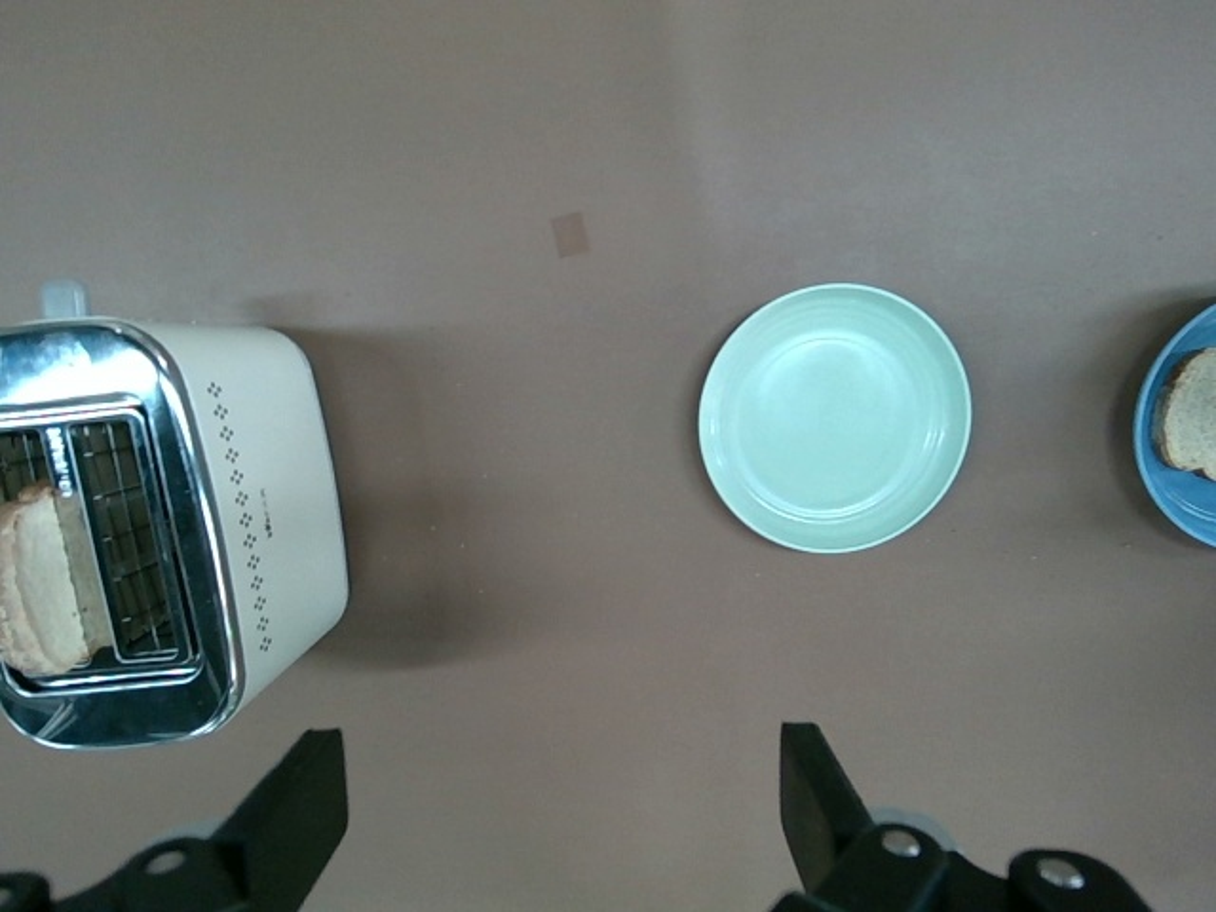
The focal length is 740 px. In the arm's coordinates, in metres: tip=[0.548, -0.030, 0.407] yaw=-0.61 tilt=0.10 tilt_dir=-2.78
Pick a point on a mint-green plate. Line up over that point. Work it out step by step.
Mint-green plate: pixel (833, 398)
Where the gripper would land: (629, 455)
Offset right in the image ~ 0.154 m
Offset up in the image ~ 0.042 m
Image right, in the arm's axes = (cos(yaw), sin(yaw)) = (cos(-0.61), sin(-0.61)) = (0.820, -0.573)
Image up, in the arm's axes = (-sin(yaw), cos(yaw)) = (0.573, 0.820)
Move = offset right * image right + offset up * image up = 0.154 * (0.820, -0.573) + 0.042 * (0.573, 0.820) = (0.150, -0.054) m
Goal = tip + move = (0.548, -0.030) + (0.150, -0.054) = (0.698, -0.084) m
Distance to move = sqrt(0.150**2 + (-0.054)**2) = 0.159 m
Lined up before the move (within 0.02 m)? 0.159 >= 0.02, so no
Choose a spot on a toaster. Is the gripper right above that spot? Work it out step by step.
Toaster: pixel (179, 436)
Where the gripper would land: (629, 455)
Offset right in the image ~ -0.240 m
Offset up in the image ~ 0.042 m
Image right, in the arm's axes = (cos(yaw), sin(yaw)) = (cos(-0.61), sin(-0.61)) = (0.820, -0.573)
Image up, in the arm's axes = (-sin(yaw), cos(yaw)) = (0.573, 0.820)
Move = offset right * image right + offset up * image up = -0.240 * (0.820, -0.573) + 0.042 * (0.573, 0.820) = (-0.173, 0.172) m
Goal = tip + move = (0.548, -0.030) + (-0.173, 0.172) = (0.375, 0.142) m
Distance to move = sqrt((-0.173)**2 + 0.172**2) = 0.244 m
Lined up (within 0.02 m)? 0.244 >= 0.02, so no
